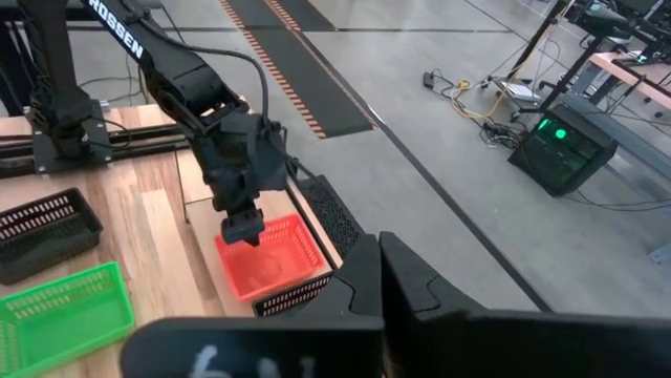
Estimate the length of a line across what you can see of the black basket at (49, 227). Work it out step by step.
Actual span ≈ 11.5 cm
Opposite edges: (28, 203), (55, 264)
Span in the image = √((55 - 28)² + (264 - 203)²) = 67 px
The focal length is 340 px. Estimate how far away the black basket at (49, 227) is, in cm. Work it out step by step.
Distance from the camera = focal length × actual span / span in the image = 340 × 11.5 / 67 = 58.4 cm
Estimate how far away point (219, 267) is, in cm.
57.7
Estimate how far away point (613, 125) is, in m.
2.480
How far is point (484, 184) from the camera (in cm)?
254.4
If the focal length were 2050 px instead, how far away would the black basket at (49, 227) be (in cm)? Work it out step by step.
Distance from the camera = focal length × actual span / span in the image = 2050 × 11.5 / 67 = 351.9 cm
